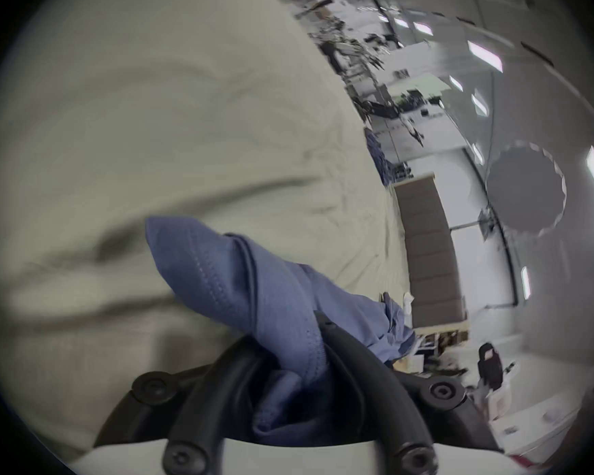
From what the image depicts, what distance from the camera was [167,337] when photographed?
3.14 inches

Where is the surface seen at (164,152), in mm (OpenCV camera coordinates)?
(-79, -49, 91)

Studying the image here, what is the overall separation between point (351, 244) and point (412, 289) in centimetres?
107.2

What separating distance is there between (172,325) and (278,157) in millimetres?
173

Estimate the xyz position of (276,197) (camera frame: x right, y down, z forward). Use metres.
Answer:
(-0.019, -0.037, 0.175)

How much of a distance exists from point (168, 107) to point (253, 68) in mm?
151

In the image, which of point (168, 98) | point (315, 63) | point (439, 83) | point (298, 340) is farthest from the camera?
point (439, 83)

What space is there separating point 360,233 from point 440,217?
3.810 ft

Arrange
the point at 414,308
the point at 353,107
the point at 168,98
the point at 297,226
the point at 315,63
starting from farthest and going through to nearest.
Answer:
the point at 414,308 > the point at 353,107 > the point at 315,63 > the point at 297,226 > the point at 168,98

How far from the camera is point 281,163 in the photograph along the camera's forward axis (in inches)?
7.45

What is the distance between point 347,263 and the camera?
0.287 metres

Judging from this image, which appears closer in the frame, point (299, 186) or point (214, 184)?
point (214, 184)

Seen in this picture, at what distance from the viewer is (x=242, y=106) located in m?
0.152

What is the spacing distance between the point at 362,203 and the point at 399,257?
583 mm

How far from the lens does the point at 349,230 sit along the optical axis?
32.1cm

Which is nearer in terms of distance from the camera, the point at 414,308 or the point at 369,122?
the point at 414,308

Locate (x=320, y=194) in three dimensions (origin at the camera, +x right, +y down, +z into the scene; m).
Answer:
(0.032, -0.057, 0.253)

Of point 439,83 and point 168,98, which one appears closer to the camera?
point 168,98

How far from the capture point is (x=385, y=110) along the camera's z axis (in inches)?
83.36

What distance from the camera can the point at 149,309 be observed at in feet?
0.247

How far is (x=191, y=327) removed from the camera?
0.093 m

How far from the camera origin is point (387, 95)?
2.652 metres

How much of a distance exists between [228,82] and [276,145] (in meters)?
0.085
